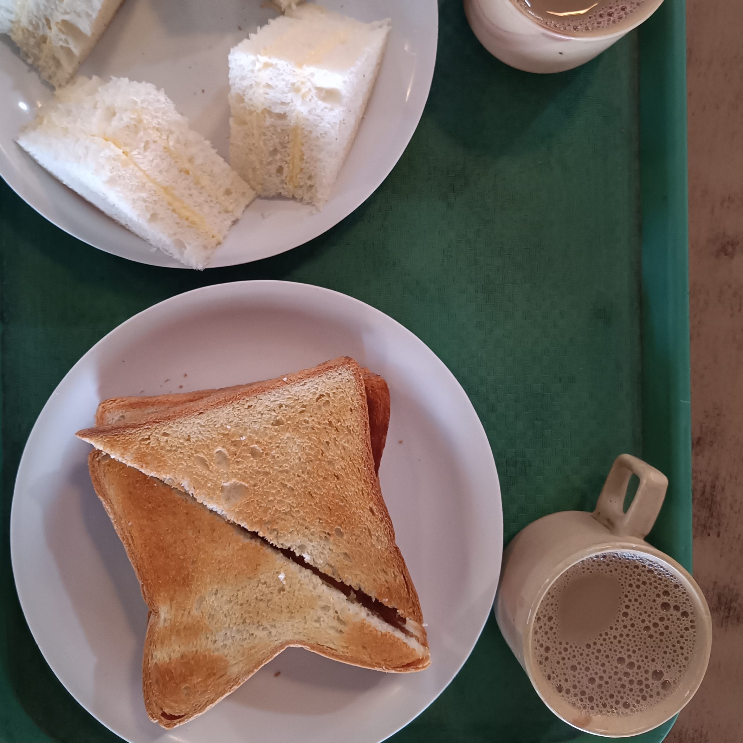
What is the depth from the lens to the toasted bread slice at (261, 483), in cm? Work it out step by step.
Edges: (78, 433), (423, 623)
Physical size across the line of sight ≈ 15.5 cm
Apparent size = √((423 - 78)² + (623 - 433)²) = 394 px
Focal length ≈ 870 px
Depth = focal length × physical size / apparent size = 870 × 15.5 / 394 = 34.2 cm
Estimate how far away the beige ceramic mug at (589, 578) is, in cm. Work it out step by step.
Edges: (623, 453), (623, 736)
Physical size across the line of sight ≈ 10.7 cm
Apparent size = 736 - 453 = 283 px
Depth = focal length × physical size / apparent size = 870 × 10.7 / 283 = 32.9 cm
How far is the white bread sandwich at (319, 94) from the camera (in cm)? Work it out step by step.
Edges: (309, 3), (309, 204)
Physical size across the line of sight ≈ 8.0 cm
Apparent size = 204 - 3 = 201 px
Depth = focal length × physical size / apparent size = 870 × 8.0 / 201 = 34.6 cm
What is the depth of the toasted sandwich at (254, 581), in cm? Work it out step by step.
Edges: (114, 398), (186, 722)
Physical size across the line of sight ≈ 13.2 cm
Apparent size = √((186 - 114)² + (722 - 398)²) = 332 px
Depth = focal length × physical size / apparent size = 870 × 13.2 / 332 = 34.6 cm
